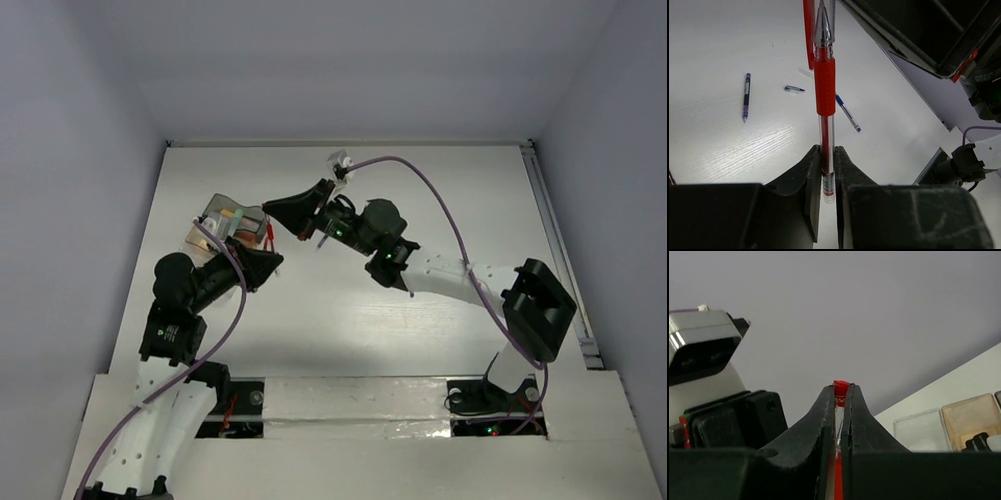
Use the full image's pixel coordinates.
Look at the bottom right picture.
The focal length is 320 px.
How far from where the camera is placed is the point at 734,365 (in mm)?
584

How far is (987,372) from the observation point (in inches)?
23.15

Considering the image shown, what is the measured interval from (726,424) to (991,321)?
2.003 ft

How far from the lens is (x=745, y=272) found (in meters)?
0.512

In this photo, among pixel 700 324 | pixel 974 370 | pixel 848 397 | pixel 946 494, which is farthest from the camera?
pixel 974 370

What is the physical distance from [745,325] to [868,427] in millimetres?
138

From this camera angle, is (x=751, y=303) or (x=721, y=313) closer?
(x=721, y=313)

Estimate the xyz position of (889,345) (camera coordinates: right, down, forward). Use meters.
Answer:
(0.107, -0.060, 0.620)

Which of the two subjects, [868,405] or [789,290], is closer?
[789,290]

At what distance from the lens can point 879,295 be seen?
1.868 feet

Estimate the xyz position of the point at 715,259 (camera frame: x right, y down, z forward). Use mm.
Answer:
(-187, -182, 492)

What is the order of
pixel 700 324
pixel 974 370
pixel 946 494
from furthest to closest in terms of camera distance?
pixel 974 370
pixel 700 324
pixel 946 494

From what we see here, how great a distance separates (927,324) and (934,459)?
616 millimetres

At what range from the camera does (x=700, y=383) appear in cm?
20.4

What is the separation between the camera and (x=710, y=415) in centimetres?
18.9

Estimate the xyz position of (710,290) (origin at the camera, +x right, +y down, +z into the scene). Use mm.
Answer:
(-201, -138, 512)

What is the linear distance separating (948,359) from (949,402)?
0.389ft

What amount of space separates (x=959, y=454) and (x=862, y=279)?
0.549 meters

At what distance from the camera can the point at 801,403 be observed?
2.120ft

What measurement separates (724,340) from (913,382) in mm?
539

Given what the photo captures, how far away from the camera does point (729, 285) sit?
515 mm

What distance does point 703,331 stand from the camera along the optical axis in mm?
180

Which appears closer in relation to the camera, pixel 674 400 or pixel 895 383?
pixel 674 400
